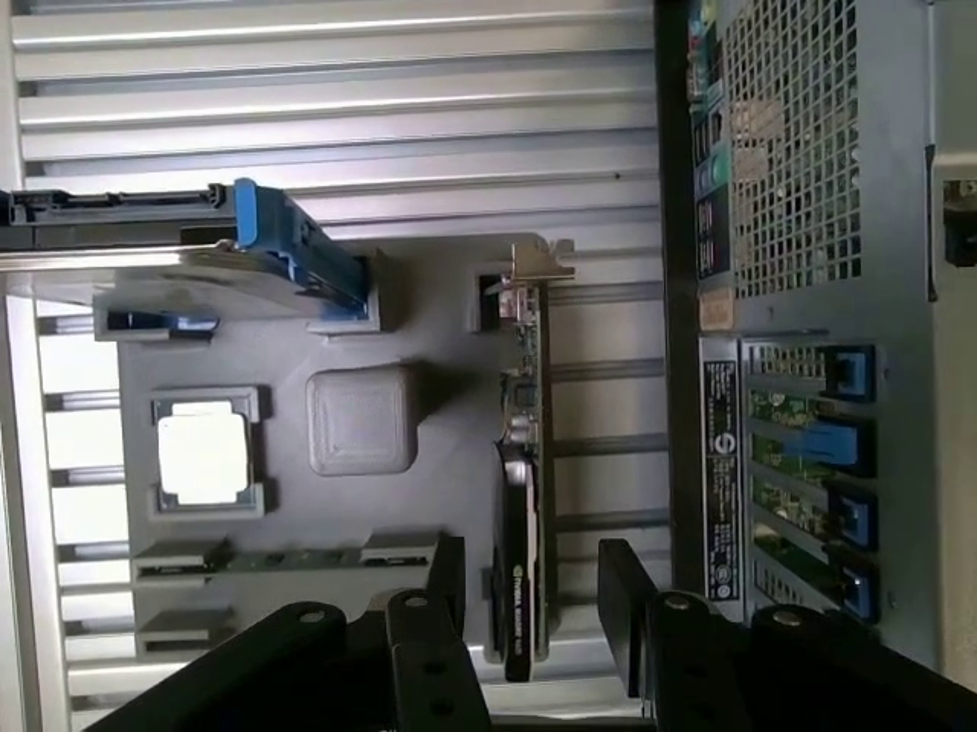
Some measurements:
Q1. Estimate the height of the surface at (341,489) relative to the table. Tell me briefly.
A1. Its height is 0.0 inches.

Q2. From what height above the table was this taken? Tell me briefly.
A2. The camera is at 12.0 inches.

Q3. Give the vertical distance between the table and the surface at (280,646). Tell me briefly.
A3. It's 8.5 inches up.

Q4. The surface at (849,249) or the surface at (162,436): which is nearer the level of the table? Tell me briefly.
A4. The surface at (162,436) is lower.

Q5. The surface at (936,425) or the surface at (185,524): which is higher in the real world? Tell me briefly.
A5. It's the surface at (936,425).

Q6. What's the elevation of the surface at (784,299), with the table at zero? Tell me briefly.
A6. It's 3.9 inches up.

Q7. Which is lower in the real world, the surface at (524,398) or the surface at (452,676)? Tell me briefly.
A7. It's the surface at (524,398).

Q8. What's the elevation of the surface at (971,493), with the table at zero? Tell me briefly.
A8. Its height is 6.6 inches.

